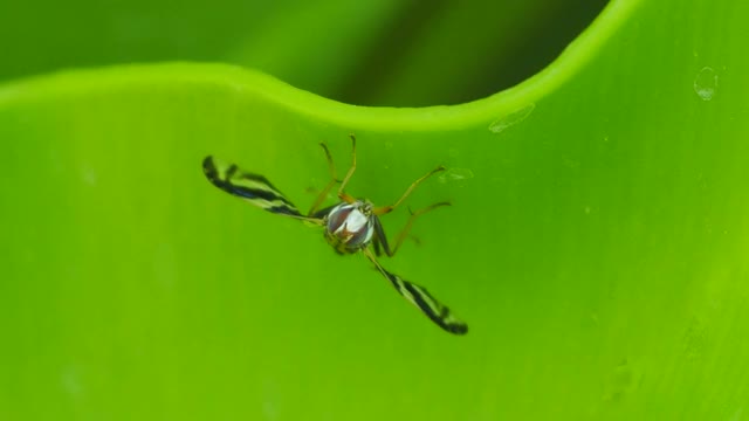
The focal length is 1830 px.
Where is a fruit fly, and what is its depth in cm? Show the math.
Pixel: (341, 223)
Endpoints: (210, 156), (467, 326)
Size in the image = sqrt((467 - 210)**2 + (326 - 156)**2) = 308 px
True size ~ 1.2 cm
Distance = focal length * true size / size in the image = 1830 * 1.2 / 308 = 7.1 cm
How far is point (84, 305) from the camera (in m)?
0.07
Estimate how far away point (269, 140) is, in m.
0.07
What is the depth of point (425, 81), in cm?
9.2
